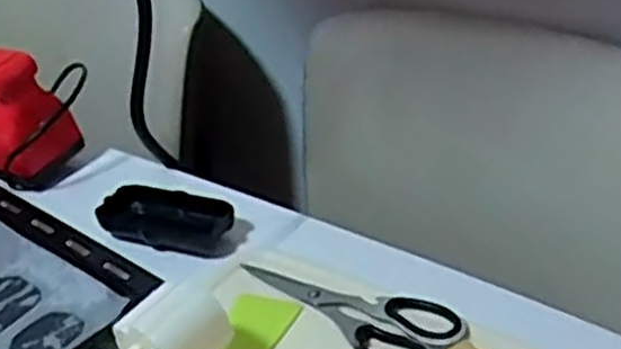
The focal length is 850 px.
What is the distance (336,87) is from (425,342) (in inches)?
15.06

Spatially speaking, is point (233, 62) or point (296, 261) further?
point (233, 62)

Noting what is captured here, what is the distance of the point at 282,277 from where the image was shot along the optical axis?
629 millimetres

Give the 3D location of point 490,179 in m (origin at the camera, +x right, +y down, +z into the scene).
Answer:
(0.177, 0.005, 0.837)

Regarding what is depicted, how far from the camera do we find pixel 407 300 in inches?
23.09

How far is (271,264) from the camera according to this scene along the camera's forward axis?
25.36 inches

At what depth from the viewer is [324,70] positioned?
87.3cm

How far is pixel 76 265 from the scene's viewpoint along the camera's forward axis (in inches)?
25.06

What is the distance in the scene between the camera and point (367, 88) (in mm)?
858

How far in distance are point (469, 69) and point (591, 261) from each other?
0.721ft

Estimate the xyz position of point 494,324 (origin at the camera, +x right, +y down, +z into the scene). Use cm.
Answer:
(12.2, 10.0, 56.8)

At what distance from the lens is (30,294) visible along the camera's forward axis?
0.633 meters

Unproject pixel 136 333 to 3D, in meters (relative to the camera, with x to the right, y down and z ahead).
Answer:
(-0.105, 0.097, 0.512)

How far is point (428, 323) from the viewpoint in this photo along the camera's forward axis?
22.40 inches

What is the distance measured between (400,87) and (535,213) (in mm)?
179

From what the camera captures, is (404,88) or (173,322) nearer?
(173,322)

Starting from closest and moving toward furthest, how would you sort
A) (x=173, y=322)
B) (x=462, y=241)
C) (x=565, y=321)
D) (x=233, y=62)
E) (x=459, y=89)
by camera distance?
(x=173, y=322)
(x=565, y=321)
(x=459, y=89)
(x=462, y=241)
(x=233, y=62)

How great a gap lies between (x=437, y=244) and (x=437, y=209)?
4.4 cm

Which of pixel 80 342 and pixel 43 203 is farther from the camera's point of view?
pixel 43 203

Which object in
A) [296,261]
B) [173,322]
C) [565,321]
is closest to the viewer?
[173,322]

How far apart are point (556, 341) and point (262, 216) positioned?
10.22 inches

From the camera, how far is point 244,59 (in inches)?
41.38

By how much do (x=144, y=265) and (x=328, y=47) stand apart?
0.325m
